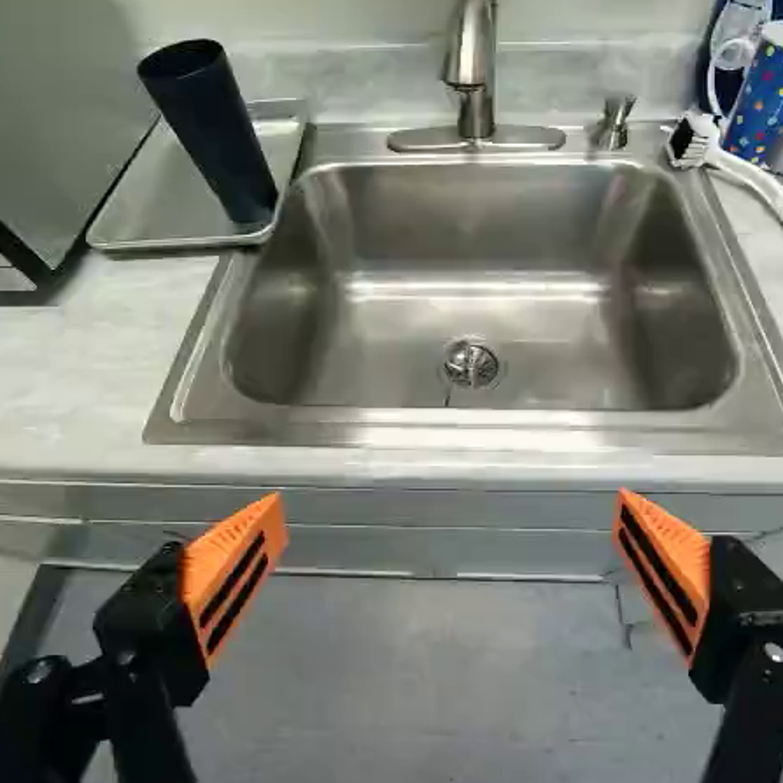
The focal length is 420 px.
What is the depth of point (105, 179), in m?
0.54
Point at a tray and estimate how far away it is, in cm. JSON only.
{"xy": [162, 205], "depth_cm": 56.4}
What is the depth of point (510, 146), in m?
0.60
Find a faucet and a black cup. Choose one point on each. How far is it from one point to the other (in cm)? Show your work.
Faucet: at (470, 42), depth ~ 35.6 cm
Black cup: at (190, 77), depth ~ 38.9 cm
Offset in the image plane ~ 26.3 cm
Depth offset = 38.9 - 35.6 = 3.3 cm
Total distance = sqrt(offset in the image plane**2 + depth offset**2) = sqrt(26.3**2 + 3.3**2) = 26.5 cm
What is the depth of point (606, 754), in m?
0.95
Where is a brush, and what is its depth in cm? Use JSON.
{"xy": [696, 139], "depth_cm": 52.6}
